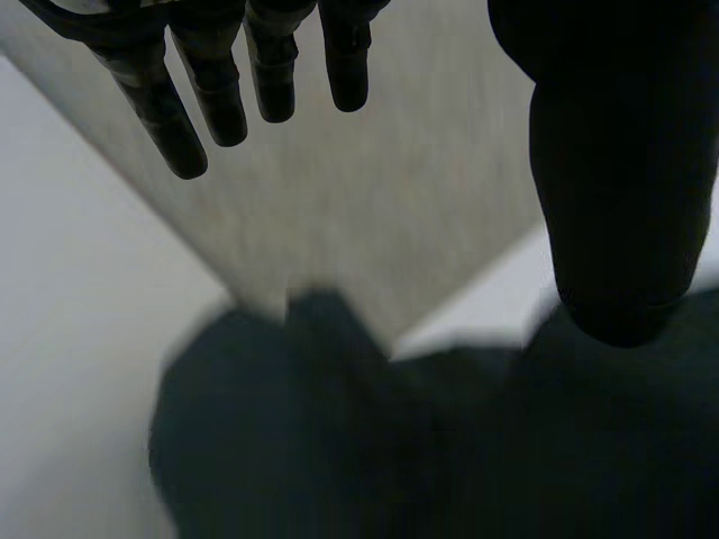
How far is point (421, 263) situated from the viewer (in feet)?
1.851

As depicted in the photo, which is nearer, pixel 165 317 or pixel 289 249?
pixel 165 317

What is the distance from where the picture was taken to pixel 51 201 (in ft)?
1.510

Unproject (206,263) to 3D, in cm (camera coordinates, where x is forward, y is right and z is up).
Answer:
(53.4, -18.7, 1.2)

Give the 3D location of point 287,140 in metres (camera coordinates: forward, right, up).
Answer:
(0.515, -0.086, 0.155)

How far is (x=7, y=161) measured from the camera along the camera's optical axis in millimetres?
449

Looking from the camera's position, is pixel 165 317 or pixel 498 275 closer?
pixel 165 317

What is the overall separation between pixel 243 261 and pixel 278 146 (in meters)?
0.144

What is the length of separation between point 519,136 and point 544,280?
19.3 cm

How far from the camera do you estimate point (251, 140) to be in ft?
1.674

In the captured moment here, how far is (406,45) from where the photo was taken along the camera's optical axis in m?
0.505

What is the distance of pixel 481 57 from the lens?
51.7cm

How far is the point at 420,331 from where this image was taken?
1.866 feet

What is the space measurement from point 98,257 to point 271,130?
234 mm

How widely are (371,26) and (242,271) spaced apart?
323 mm

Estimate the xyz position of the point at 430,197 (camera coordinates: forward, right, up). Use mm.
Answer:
(547, 87, 95)

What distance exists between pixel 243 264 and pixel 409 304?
216mm

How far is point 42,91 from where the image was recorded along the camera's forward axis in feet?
1.557

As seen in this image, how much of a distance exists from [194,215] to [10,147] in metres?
0.189

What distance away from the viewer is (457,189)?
548 mm
